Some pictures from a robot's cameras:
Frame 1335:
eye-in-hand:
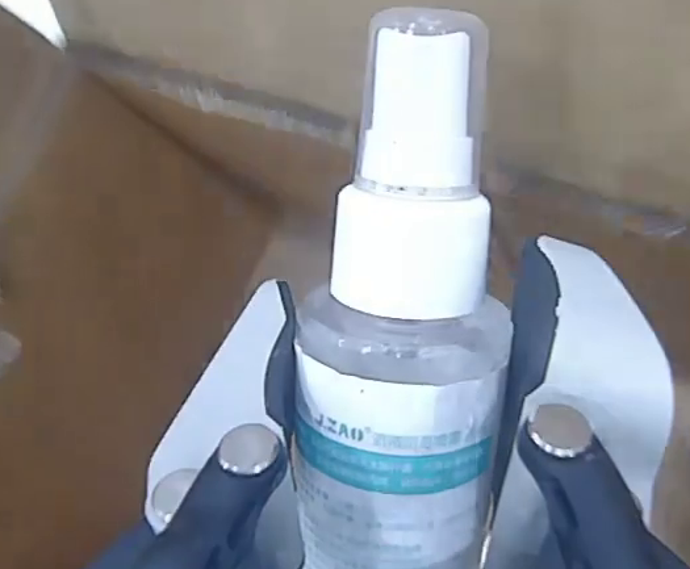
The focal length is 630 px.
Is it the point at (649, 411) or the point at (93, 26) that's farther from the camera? the point at (93, 26)
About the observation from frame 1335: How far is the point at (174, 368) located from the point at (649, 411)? roughly 10.2 inches
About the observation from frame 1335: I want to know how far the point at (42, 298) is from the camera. roughly 9.5 inches
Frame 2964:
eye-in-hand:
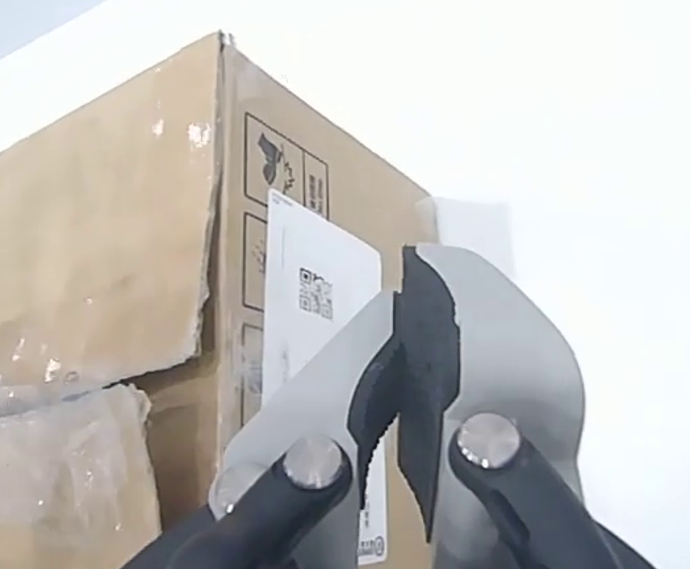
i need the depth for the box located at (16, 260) roughly 10.7 inches
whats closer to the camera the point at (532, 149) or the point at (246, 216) the point at (246, 216)
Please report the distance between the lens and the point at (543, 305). roughly 11.8 inches
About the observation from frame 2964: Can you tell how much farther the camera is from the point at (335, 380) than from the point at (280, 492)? roughly 0.9 inches
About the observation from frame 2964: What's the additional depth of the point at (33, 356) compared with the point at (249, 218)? roughly 1.4 inches
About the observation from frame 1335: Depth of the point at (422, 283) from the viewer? roughly 4.0 inches
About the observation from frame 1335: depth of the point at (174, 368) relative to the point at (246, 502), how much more roughly 9.3 inches
